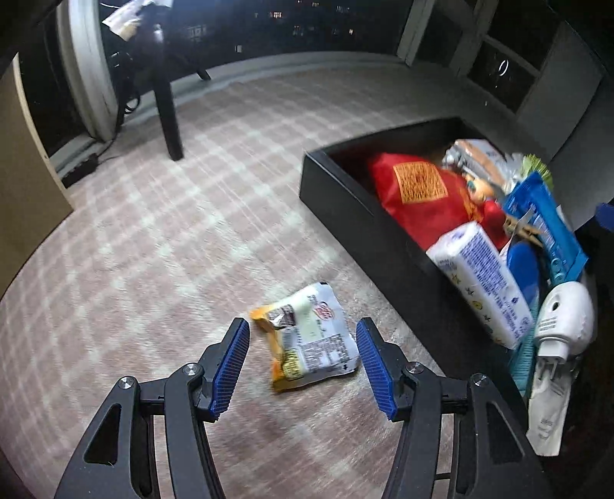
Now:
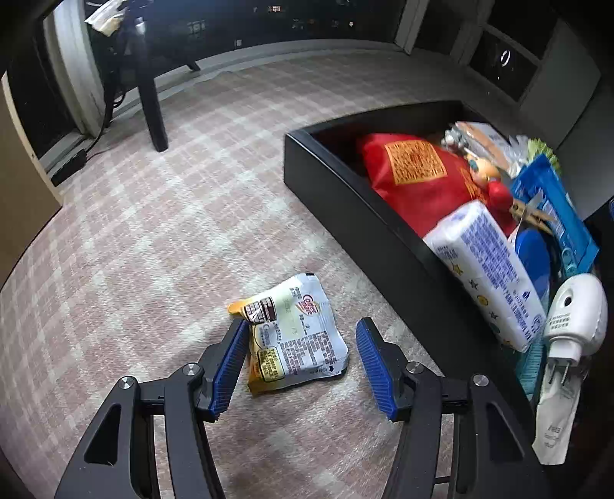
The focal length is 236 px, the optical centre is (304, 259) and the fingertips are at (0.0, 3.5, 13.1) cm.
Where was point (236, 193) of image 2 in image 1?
[255, 205]
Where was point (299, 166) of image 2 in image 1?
[317, 184]
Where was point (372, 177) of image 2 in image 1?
[381, 195]
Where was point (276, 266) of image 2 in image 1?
[295, 275]
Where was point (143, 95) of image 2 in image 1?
[161, 103]
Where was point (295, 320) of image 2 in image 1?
[313, 324]
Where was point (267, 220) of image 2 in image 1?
[285, 233]
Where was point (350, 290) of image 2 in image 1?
[361, 297]
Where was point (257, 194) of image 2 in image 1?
[274, 207]
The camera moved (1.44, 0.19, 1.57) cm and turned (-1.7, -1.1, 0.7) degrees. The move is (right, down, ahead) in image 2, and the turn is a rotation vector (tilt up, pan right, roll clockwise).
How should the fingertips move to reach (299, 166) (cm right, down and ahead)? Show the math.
In image 1: (317, 184)
Lens distortion: small
With the camera's turn undone = (317, 184) rotated by (1.7, 1.1, -0.7) degrees = (321, 176)
Parallax in x = 321 − 299 = 22 px
Pixels from centre = 321 − 304 = 17 px
Depth = (focal length × move right − pixels from centre × move ahead) ÷ parallax = (236 × 1.44 − 17 × 1.57) ÷ 22 = (339.84 − 26.69) ÷ 22 = 313.15 ÷ 22 = 14.2 cm
Right of the camera ≈ -0.3 cm
Down from the camera ≈ -5.9 cm
Offset = (right, down, depth) − fingertips = (-0.3, -5.9, 14.2) − (0.0, 3.5, 13.1) = (-0.3, -9.4, 1.1) cm
Between the fingers? no
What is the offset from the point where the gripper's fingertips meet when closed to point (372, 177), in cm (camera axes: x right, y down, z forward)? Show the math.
In image 1: (381, 195)
Lens distortion: small
With the camera's turn undone = (381, 195) rotated by (1.7, 1.1, -0.7) degrees = (386, 186)
Parallax in x = 386 − 372 = 14 px
Pixels from centre = 386 − 304 = 82 px
Depth = (focal length × move right − pixels from centre × move ahead) ÷ parallax = (236 × 1.44 − 82 × 1.57) ÷ 14 = (339.84 − 128.74) ÷ 14 = 211.1 ÷ 14 = 15.1 cm
Right of the camera ≈ 4.7 cm
Down from the camera ≈ -5.7 cm
Offset = (right, down, depth) − fingertips = (4.7, -5.7, 15.1) − (0.0, 3.5, 13.1) = (4.7, -9.2, 2.0) cm
Between the fingers? no
